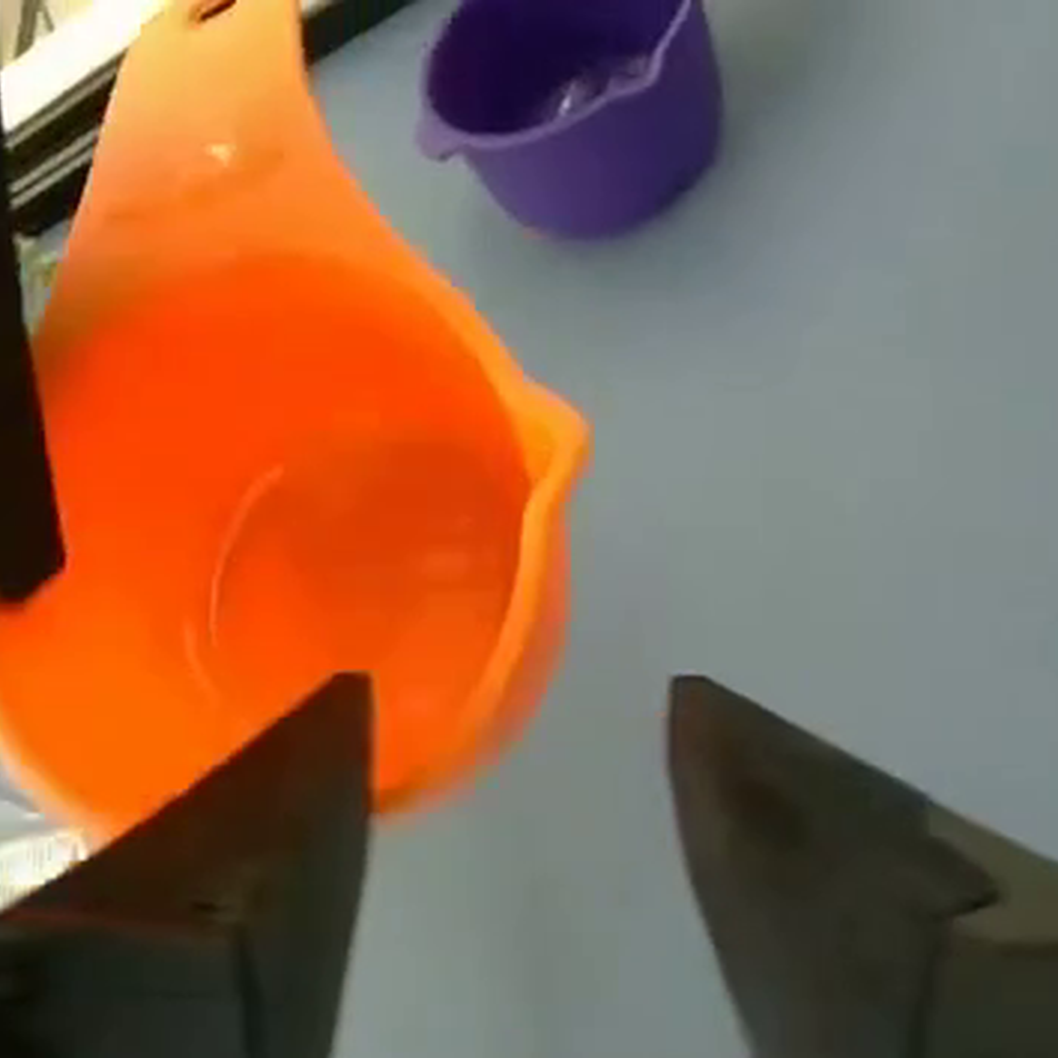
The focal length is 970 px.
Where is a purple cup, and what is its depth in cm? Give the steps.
Position in the image: (542, 64)
Edge pixels: (422, 119), (718, 119)
Span in the image = 718 − 422 = 296 px
Physical span ≈ 8.6 cm
Depth = focal length × physical span / span in the image = 970 × 8.6 / 296 = 28.2 cm
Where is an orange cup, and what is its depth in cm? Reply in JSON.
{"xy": [318, 458], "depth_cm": 15.1}
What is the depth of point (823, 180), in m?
0.267
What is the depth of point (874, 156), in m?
0.261
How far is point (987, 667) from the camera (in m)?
0.205
